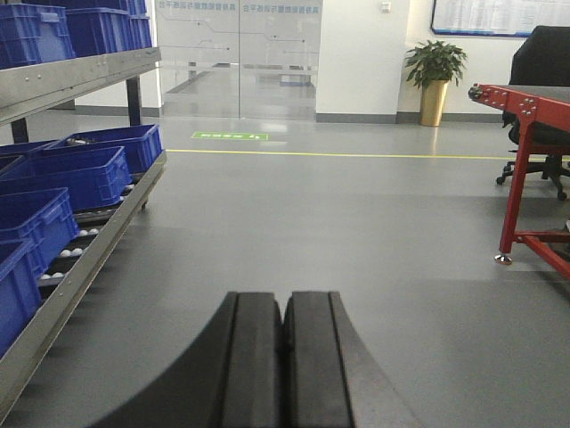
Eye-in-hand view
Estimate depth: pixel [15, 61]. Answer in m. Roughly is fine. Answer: 1.08
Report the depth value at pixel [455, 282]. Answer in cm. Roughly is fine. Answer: 188
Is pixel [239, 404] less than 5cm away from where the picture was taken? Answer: No.
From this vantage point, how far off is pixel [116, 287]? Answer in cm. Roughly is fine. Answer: 174
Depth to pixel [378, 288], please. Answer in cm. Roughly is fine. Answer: 181
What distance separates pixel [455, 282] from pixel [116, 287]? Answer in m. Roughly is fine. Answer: 1.41
